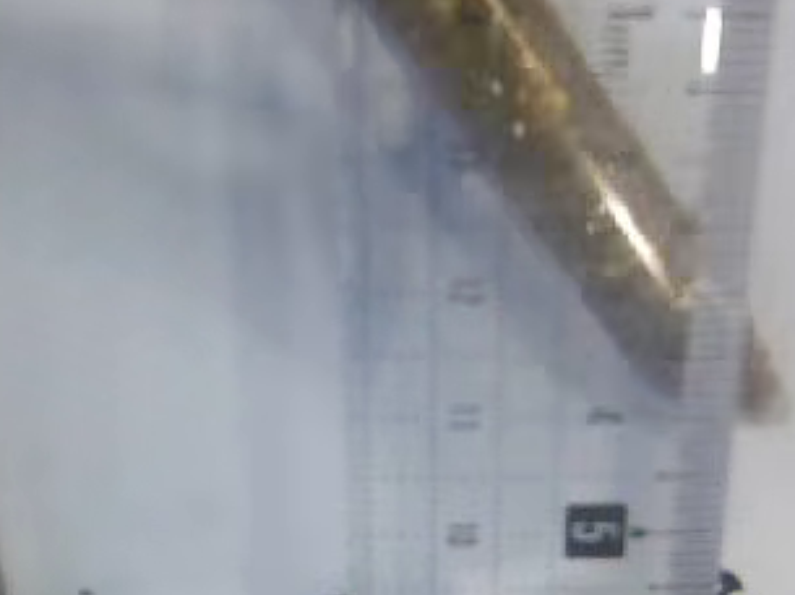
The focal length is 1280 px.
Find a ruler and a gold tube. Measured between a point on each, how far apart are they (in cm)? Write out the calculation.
Ruler: pixel (535, 504), depth ≈ 10.8 cm
Gold tube: pixel (517, 87), depth ≈ 9.5 cm
Difference across the image ≈ 3.2 cm
Depth difference = 10.8 − 9.5 = 1.3 cm
Total distance = √(difference across the image² + depth difference²) = √(3.2² + 1.3²) = 3.5 cm
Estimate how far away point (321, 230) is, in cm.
13.9
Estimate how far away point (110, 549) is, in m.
0.152
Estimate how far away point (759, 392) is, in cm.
14.8
